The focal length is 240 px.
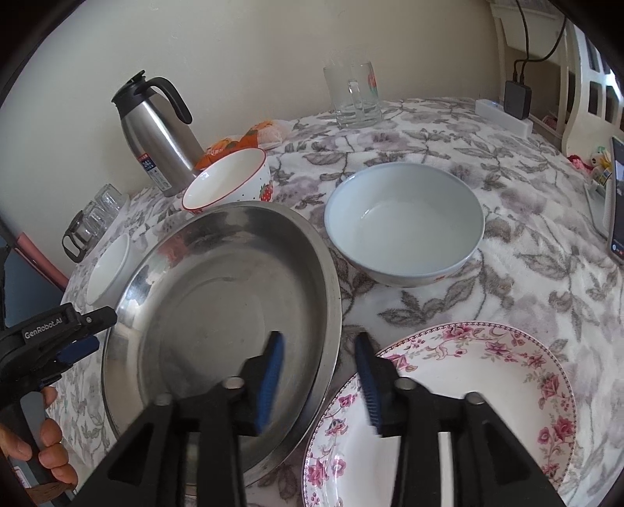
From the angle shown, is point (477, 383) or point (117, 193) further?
point (117, 193)

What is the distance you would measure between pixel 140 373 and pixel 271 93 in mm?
562

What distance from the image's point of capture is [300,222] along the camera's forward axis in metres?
0.16

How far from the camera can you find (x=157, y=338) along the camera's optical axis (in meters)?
0.19

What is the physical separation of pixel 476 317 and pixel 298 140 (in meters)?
0.38

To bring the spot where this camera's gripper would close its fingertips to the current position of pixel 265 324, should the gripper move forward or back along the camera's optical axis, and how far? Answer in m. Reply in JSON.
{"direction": "forward", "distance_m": 0.037}

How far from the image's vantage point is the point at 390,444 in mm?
119

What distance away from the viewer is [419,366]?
0.450ft

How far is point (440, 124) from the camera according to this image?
302mm

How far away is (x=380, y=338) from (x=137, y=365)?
0.23 m

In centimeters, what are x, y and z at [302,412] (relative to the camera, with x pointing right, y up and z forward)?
(-0.6, -6.2, 9.6)

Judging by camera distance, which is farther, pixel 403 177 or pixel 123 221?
pixel 123 221

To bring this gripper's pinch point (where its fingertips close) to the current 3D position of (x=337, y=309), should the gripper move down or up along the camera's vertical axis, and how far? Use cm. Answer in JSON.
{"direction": "up", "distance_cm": 1.9}

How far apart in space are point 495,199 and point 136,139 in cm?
57.7

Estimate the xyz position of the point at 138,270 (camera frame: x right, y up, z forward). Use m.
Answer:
(-0.190, 0.006, 0.205)

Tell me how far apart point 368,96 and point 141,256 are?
42.6 cm

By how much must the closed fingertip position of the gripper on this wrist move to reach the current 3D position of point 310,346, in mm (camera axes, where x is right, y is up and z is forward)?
(-5, -7, 13)

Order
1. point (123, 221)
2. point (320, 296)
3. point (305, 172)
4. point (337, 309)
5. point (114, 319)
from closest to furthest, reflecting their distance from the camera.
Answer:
point (337, 309), point (320, 296), point (114, 319), point (305, 172), point (123, 221)

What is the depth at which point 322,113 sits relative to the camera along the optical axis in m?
0.42

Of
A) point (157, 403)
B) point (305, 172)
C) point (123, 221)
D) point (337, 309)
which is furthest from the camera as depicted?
point (123, 221)

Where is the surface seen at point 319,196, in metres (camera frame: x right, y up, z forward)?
(0.004, 0.091, 0.267)

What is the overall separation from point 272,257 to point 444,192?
151 mm

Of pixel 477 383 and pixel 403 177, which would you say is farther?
pixel 403 177

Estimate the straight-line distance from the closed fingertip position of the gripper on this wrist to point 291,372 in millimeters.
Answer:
31

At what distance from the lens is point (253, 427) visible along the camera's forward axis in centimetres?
6.4

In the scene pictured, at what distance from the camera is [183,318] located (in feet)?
0.63

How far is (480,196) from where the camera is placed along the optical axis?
0.20m
